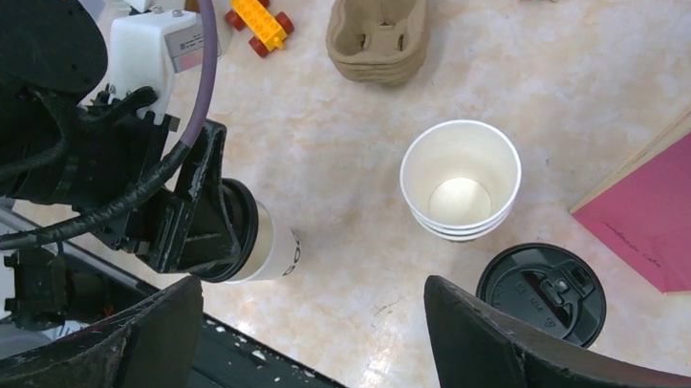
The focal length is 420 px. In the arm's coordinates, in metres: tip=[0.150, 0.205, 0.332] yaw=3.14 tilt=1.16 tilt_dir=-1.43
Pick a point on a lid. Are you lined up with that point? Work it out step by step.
Lid: at (539, 284)
Where the gripper would land if lowered straight down: (415, 321)
Error right in the image ≈ 0.106 m
Error up in the image ≈ 0.020 m
Image right, in the arm's axes = (cos(yaw), sin(yaw)) = (cos(3.14), sin(3.14)) = (-1.000, 0.002)
Image up, in the arm's axes = (-sin(yaw), cos(yaw)) = (-0.002, -1.000)
Move = error right × image right + error up × image up = 0.106 × (-1.000, 0.002) + 0.020 × (-0.002, -1.000) = (-0.106, -0.020) m
New position = tip + move = (0.150, 0.205) + (-0.106, -0.020) = (0.044, 0.185) m
Length of the move = √((-0.106)² + (-0.020)²) = 0.108 m
Lined up (within 0.02 m)? 0.108 ≥ 0.02, so no
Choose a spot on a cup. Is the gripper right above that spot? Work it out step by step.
Cup: at (460, 169)
Where the gripper would land if lowered straight down: (415, 321)
Error right in the image ≈ 0.059 m
Error up in the image ≈ 0.140 m
Image right, in the arm's axes = (cos(yaw), sin(yaw)) = (cos(3.14), sin(3.14)) = (-1.000, 0.002)
Image up, in the arm's axes = (-sin(yaw), cos(yaw)) = (-0.002, -1.000)
Move = error right × image right + error up × image up = 0.059 × (-1.000, 0.002) + 0.140 × (-0.002, -1.000) = (-0.059, -0.140) m
New position = tip + move = (0.150, 0.205) + (-0.059, -0.140) = (0.091, 0.065) m
Length of the move = √((-0.059)² + (-0.140)²) = 0.152 m
Lined up (within 0.02 m)? 0.152 ≥ 0.02, so no
